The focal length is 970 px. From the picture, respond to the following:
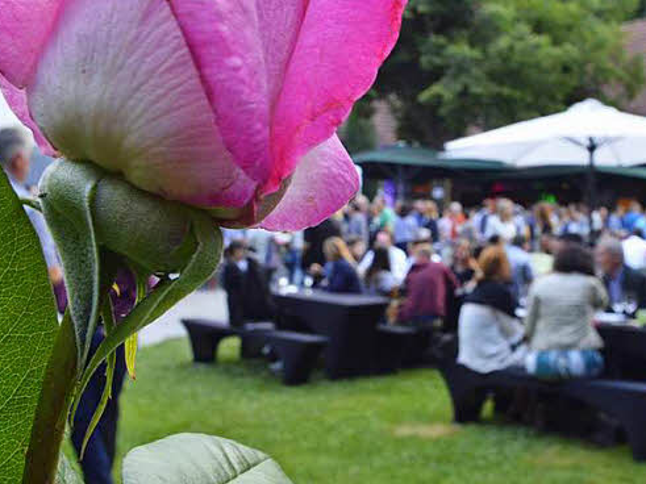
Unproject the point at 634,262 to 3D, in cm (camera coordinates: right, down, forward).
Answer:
(371, 24, 1128)

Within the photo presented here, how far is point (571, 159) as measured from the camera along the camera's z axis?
38.6ft

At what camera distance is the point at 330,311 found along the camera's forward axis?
917 centimetres

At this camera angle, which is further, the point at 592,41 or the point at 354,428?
the point at 592,41

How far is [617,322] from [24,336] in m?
7.69

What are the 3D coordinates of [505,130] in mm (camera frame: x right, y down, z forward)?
(2127, -1292, 11083)

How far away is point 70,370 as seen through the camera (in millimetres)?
263

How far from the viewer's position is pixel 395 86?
23753 millimetres

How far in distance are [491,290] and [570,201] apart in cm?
1683

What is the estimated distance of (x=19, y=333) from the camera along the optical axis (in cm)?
28

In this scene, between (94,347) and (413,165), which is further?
(413,165)

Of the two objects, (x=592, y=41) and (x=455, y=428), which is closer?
(x=455, y=428)

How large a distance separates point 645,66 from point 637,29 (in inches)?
147

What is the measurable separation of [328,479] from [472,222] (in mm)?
9674

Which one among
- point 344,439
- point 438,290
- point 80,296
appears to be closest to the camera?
point 80,296

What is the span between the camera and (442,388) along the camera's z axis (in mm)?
8711

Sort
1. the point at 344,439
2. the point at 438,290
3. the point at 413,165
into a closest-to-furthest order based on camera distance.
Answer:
the point at 344,439 → the point at 438,290 → the point at 413,165

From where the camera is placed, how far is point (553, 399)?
7.23 metres

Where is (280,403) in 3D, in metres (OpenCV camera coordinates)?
(-0.33, 1.31, 8.05)

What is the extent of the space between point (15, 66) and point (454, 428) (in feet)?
23.4

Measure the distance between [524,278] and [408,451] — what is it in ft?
15.8

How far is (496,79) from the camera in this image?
71.4 ft

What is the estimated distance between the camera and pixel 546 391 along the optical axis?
23.2 feet
